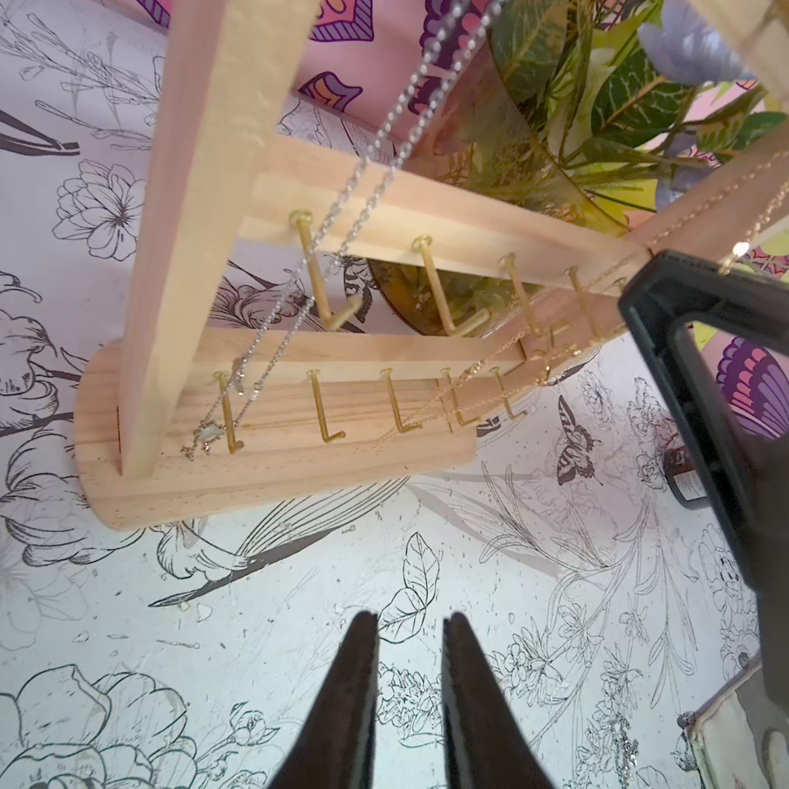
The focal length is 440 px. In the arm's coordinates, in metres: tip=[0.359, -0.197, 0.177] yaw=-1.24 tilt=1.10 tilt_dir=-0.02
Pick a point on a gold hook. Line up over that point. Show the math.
Gold hook: pixel (301, 217)
Spot straight below the gripper: (415, 637)
Gap right in the picture ~ -0.040 m
Gap up in the picture ~ 0.088 m
Picture right, in the arm's axes = (cos(yaw), sin(yaw)) = (cos(-1.24), sin(-1.24)) = (0.325, -0.946)
Picture up, in the arm's axes = (-sin(yaw), cos(yaw)) = (0.946, 0.325)
Move = gap right * picture right + gap up * picture up = -0.040 * (0.325, -0.946) + 0.088 * (0.946, 0.325) = (0.070, 0.066) m
New position = tip + move = (0.359, -0.197) + (0.070, 0.066) = (0.429, -0.131) m
Length of the move = sqrt(0.070**2 + 0.066**2) = 0.096 m
Already lined up (within 0.02 m)? 0.096 >= 0.02, so no
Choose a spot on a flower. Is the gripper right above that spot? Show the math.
Flower: pixel (100, 198)
Spot straight below the gripper: (415, 637)
Gap right in the picture ~ -0.117 m
Gap up in the picture ~ 0.218 m
Picture right, in the arm's axes = (cos(yaw), sin(yaw)) = (cos(-1.24), sin(-1.24)) = (0.325, -0.946)
Picture up, in the arm's axes = (-sin(yaw), cos(yaw)) = (0.946, 0.325)
Move = gap right * picture right + gap up * picture up = -0.117 * (0.325, -0.946) + 0.218 * (0.946, 0.325) = (0.168, 0.182) m
New position = tip + move = (0.359, -0.197) + (0.168, 0.182) = (0.527, -0.015) m
Length of the move = sqrt(0.168**2 + 0.182**2) = 0.248 m
Lined up (within 0.02 m)? 0.248 >= 0.02, so no
